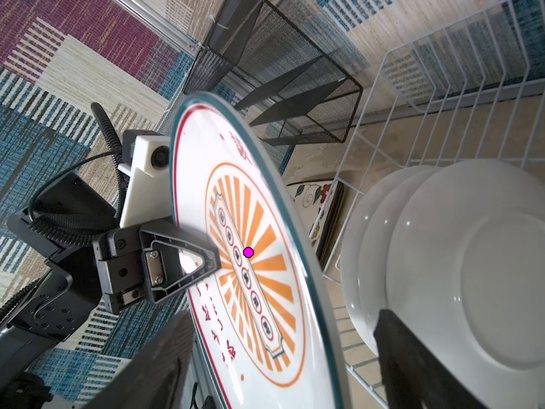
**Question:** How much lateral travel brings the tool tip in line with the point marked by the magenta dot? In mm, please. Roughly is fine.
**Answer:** 19 mm to the left

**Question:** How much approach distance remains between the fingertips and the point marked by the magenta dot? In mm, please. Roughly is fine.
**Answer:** 50 mm

